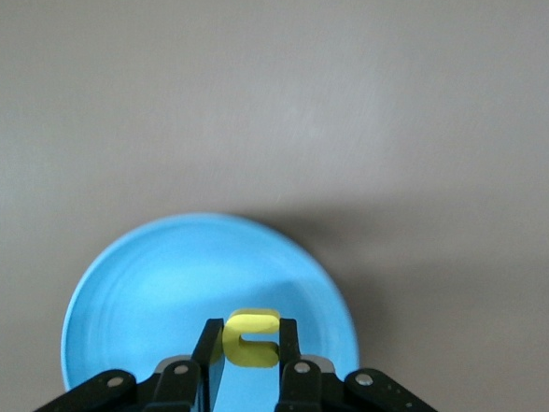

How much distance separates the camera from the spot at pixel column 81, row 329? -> about 24.9 centimeters
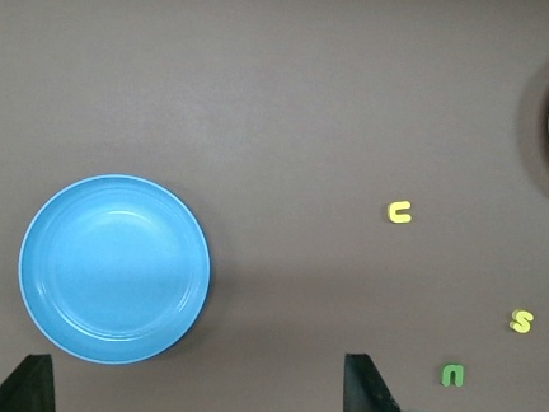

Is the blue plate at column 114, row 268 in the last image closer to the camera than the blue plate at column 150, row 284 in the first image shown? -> no
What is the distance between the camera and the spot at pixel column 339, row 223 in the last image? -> about 55.6 centimeters
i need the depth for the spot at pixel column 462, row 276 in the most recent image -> about 57.5 centimeters
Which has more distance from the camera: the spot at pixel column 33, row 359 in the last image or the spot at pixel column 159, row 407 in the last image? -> the spot at pixel column 159, row 407 in the last image
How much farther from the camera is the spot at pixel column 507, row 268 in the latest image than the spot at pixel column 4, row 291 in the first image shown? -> 31.2 centimeters
